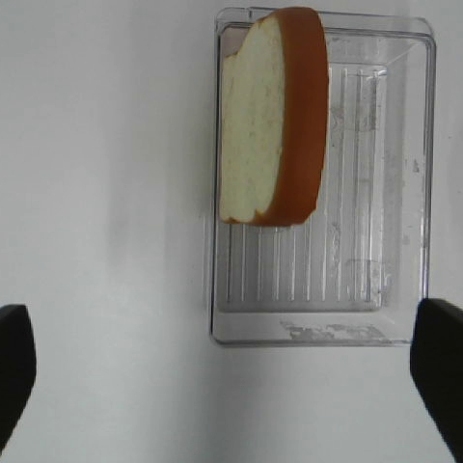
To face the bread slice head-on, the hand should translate 0.024 m right and 0.053 m up.
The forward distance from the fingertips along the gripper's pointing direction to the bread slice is 0.107 m.
